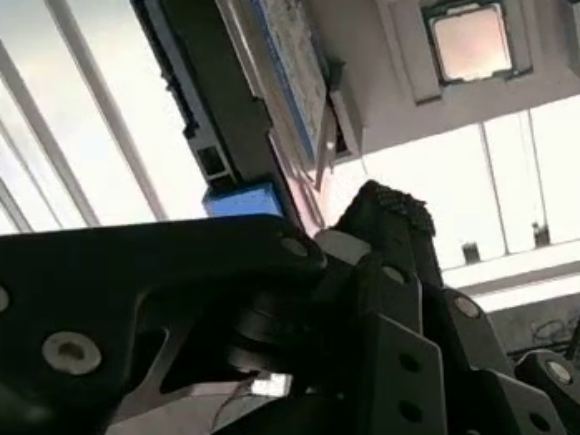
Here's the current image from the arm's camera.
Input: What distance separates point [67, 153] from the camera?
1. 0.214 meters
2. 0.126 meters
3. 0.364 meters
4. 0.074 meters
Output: 3
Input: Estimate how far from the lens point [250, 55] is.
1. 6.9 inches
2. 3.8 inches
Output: 1
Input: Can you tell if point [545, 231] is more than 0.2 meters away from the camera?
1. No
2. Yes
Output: 2
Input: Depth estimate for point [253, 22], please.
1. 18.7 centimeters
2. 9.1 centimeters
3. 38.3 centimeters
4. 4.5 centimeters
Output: 1
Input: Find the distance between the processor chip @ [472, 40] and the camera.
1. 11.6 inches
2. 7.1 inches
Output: 1
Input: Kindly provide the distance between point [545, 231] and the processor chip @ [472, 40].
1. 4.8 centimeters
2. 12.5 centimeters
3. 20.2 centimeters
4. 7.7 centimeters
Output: 2
